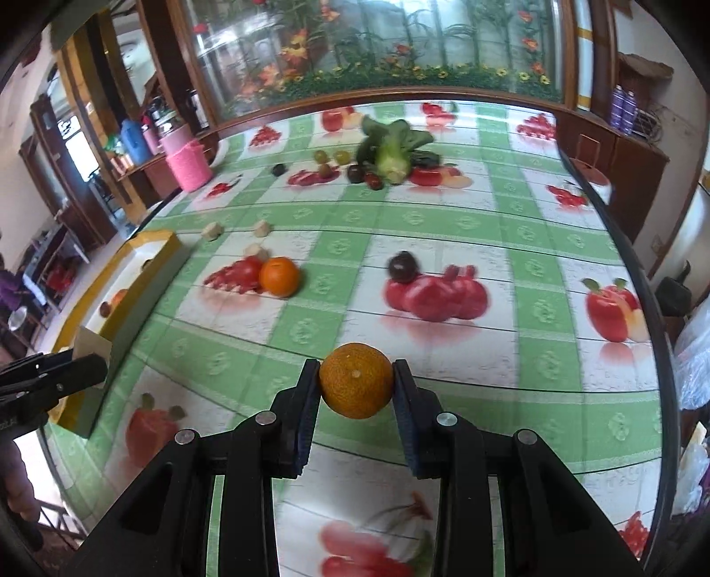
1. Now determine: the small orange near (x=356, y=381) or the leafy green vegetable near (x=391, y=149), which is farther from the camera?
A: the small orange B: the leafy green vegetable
B: the leafy green vegetable
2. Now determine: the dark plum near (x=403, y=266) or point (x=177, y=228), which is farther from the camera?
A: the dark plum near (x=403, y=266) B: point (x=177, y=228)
B: point (x=177, y=228)
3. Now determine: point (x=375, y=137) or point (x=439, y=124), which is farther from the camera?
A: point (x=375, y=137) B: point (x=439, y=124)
B: point (x=439, y=124)
